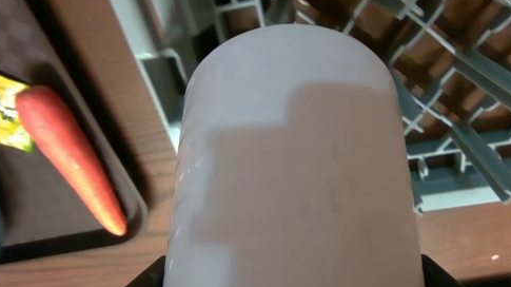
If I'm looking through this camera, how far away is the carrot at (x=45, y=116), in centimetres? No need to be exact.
23 cm.
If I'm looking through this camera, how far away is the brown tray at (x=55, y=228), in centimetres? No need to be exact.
32 cm.
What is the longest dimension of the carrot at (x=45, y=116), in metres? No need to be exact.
0.13 m.
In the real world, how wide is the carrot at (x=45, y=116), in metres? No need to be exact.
0.03 m.
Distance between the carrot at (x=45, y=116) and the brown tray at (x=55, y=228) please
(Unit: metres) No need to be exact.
0.14 m.
